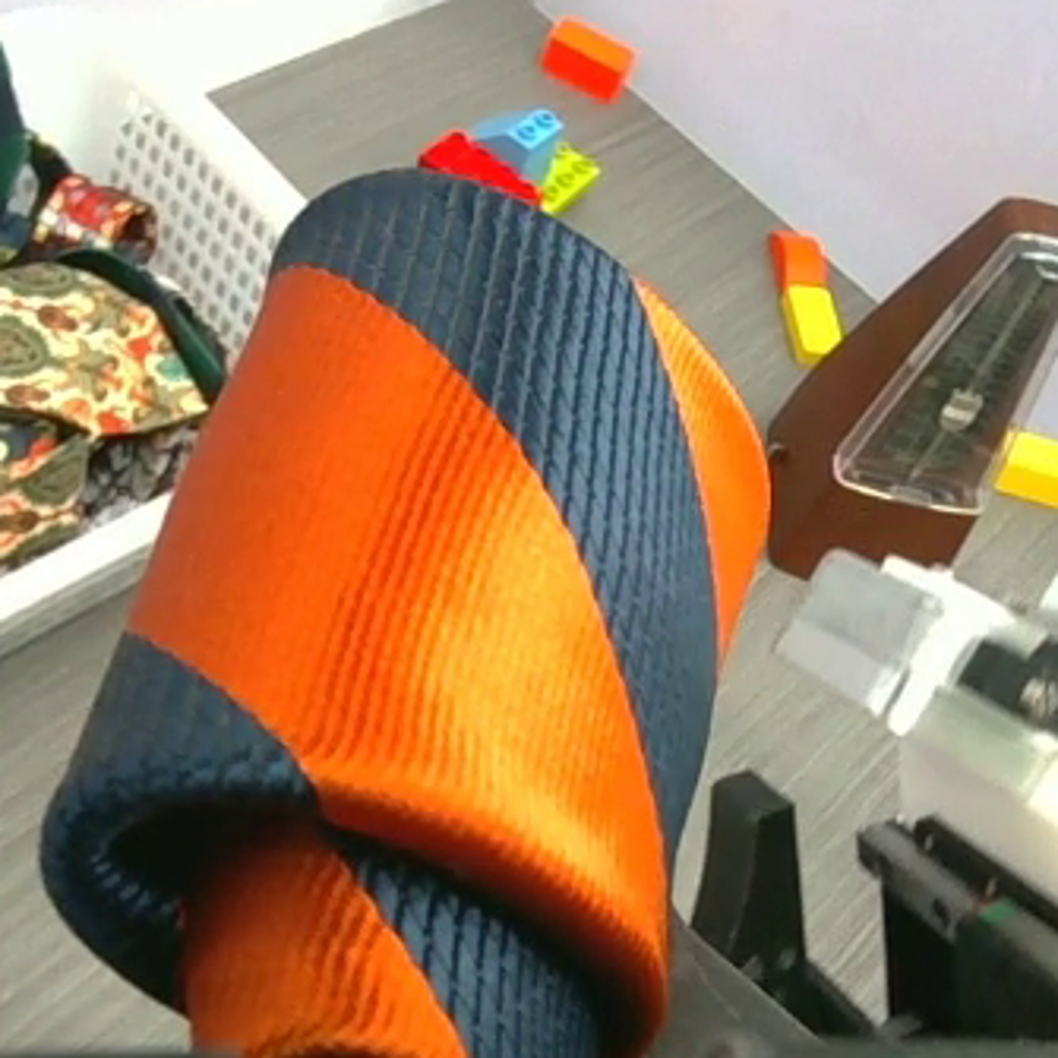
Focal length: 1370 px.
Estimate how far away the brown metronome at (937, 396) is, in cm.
68.5
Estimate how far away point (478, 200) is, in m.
0.080
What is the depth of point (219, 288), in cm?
62.9
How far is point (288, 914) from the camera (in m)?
0.067
